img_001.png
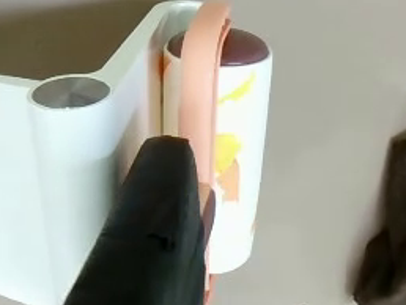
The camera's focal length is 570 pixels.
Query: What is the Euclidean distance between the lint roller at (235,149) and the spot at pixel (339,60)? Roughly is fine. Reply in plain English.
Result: 12cm or so.
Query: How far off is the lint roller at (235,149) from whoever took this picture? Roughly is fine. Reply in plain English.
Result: It's about 22cm away.
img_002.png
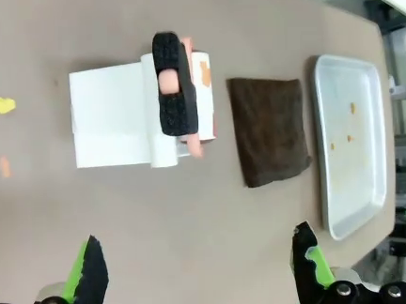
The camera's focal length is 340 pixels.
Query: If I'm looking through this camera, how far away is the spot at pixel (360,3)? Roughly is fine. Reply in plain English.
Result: Close to 280cm.
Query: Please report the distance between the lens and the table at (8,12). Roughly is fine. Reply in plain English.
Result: 30cm or so.
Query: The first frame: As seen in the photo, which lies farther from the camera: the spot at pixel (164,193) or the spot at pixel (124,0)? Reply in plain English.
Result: The more distant is the spot at pixel (124,0).
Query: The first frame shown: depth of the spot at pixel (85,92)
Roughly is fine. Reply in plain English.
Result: Somewhere near 16cm.
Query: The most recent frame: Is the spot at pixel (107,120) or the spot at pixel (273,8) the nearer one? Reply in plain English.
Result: Closer: the spot at pixel (107,120)
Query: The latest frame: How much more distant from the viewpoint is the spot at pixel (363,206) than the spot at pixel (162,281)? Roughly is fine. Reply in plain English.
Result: Approximately 33cm.
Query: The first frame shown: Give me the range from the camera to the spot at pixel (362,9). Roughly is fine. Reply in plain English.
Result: 31cm, roughly.
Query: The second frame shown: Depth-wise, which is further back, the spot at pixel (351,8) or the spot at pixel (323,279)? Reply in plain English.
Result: Farther: the spot at pixel (351,8)
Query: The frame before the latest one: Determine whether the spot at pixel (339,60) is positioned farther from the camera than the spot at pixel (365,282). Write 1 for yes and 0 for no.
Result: 0
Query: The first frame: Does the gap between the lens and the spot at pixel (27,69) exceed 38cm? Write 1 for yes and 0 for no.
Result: 0
